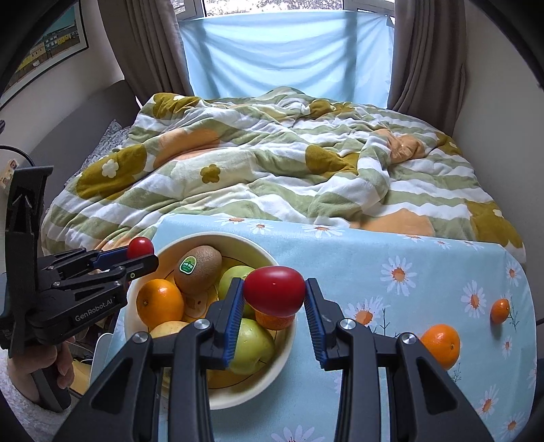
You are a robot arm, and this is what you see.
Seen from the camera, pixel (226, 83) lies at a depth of 112 cm.
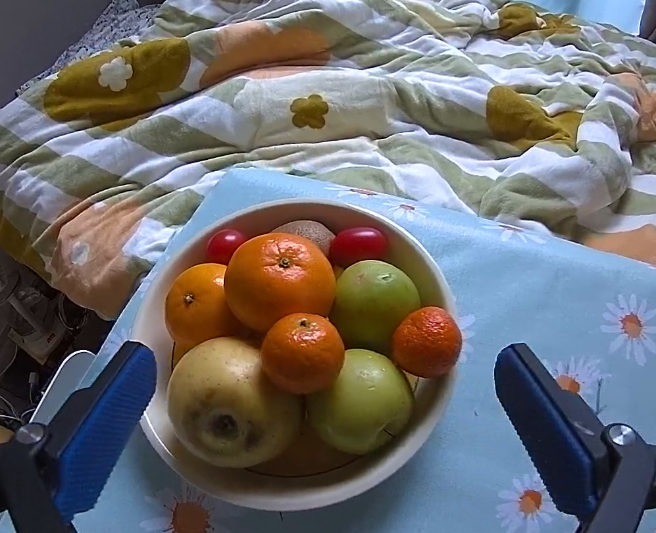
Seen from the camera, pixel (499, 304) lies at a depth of 25 cm.
